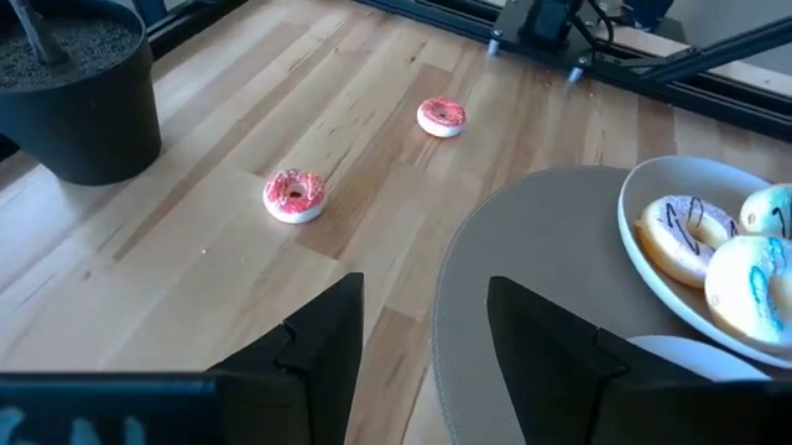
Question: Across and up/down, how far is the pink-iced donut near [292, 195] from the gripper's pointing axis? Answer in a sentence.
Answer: Go 9.9 cm left and 3.3 cm down.

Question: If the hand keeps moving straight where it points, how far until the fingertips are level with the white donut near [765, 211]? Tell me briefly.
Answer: About 21.1 cm, forward only.

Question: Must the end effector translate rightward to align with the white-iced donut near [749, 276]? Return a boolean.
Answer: true

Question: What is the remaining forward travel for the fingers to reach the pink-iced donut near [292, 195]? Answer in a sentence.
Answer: That'd be 22.3 cm.

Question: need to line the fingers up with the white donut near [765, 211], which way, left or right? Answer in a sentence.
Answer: For the white donut near [765, 211], it's right.

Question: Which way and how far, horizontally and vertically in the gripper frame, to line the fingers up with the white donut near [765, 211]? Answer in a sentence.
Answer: It's 28.6 cm right and 4.3 cm down in the gripper's frame.

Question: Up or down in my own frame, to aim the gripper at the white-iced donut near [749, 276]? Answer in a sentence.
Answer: It's down.

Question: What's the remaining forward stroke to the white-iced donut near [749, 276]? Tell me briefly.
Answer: The white-iced donut near [749, 276]: 15.0 cm.

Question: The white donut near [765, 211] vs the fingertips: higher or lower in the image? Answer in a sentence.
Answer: The white donut near [765, 211] is higher in the image.

